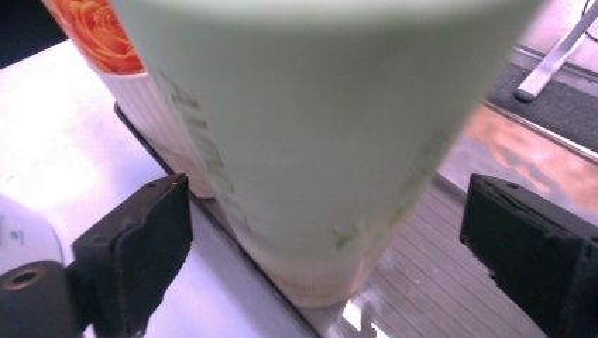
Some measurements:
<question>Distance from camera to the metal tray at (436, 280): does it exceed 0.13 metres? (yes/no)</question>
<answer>yes</answer>
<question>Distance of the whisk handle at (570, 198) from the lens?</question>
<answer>no whisk handle visible</answer>
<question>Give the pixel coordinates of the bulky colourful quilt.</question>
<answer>bulky colourful quilt not visible</answer>
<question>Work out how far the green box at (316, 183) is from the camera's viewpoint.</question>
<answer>no green box in this image</answer>
